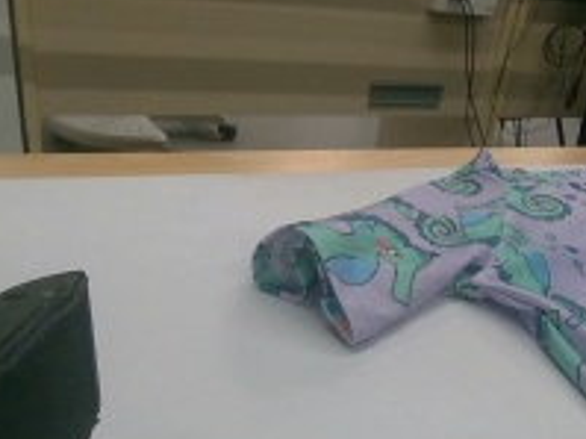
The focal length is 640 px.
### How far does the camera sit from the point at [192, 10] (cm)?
140.1 centimetres

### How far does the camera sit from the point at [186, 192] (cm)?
40.1 centimetres

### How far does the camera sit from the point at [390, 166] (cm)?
54.6 centimetres

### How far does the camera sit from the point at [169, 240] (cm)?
34.6 centimetres

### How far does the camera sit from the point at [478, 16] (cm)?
162.2 centimetres

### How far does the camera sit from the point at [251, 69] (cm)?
150.3 centimetres

